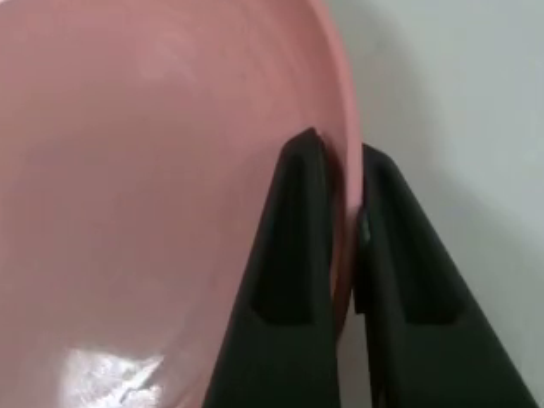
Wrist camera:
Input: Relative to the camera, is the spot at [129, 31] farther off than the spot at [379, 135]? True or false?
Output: True.
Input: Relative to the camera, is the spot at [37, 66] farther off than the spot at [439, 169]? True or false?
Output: True.
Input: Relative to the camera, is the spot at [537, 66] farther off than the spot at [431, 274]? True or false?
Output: True.
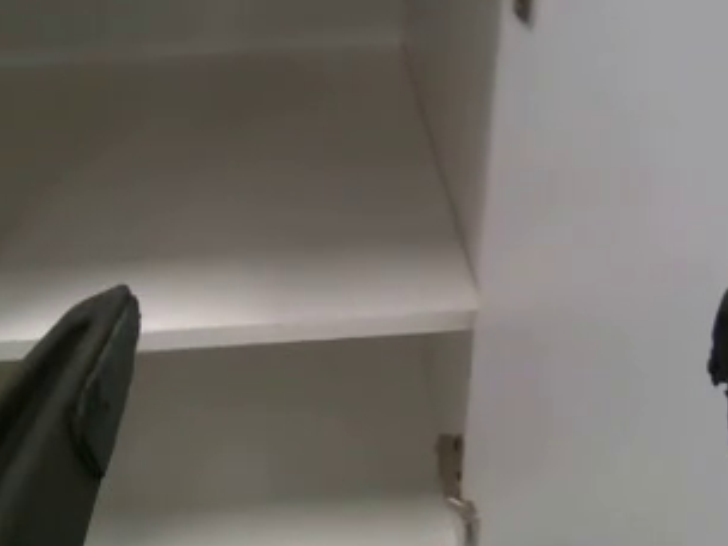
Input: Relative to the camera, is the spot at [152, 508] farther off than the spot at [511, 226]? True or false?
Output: True.
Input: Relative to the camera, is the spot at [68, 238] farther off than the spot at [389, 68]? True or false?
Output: False.
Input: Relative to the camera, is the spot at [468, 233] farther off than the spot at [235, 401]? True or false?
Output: False.
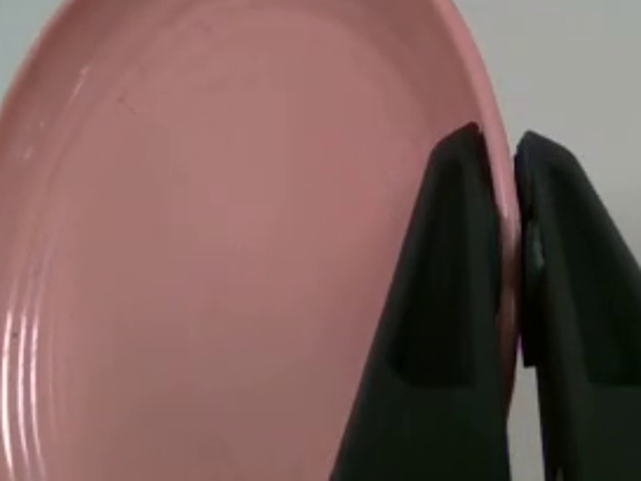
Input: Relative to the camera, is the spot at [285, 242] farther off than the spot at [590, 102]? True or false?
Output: False.
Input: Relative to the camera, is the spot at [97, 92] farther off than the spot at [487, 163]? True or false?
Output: True.
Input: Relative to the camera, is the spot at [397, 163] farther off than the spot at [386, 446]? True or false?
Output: True.
